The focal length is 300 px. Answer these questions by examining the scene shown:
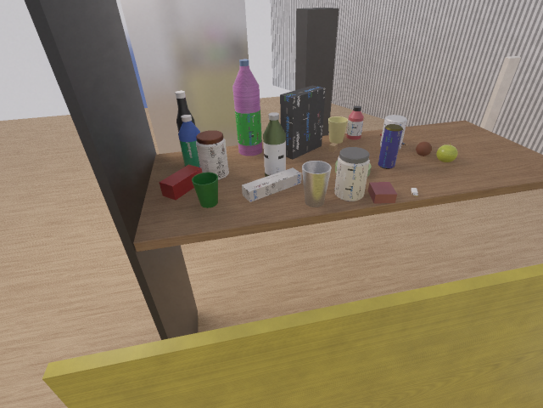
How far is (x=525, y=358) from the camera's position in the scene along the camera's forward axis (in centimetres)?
65.3

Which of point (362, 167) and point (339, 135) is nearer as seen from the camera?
point (362, 167)

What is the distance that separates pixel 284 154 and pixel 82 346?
56.98 inches

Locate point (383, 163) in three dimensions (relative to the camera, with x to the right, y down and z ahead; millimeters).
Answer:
(360, -130, 981)

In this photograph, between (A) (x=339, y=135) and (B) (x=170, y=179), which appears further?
(A) (x=339, y=135)

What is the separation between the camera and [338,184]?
832 mm

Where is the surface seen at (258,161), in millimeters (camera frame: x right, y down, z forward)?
(-46, -146, 1059)

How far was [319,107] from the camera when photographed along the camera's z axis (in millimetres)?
1053

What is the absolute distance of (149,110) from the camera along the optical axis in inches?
73.61

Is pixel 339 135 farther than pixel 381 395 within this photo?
Yes

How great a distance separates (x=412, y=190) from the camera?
2.818 ft

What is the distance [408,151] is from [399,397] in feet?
2.565

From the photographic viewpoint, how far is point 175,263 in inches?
47.78

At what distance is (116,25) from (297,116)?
57.5 cm

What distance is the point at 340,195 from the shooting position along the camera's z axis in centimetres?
83.8

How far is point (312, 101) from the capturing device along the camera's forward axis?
1.016m

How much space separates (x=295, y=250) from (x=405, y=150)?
113.0cm
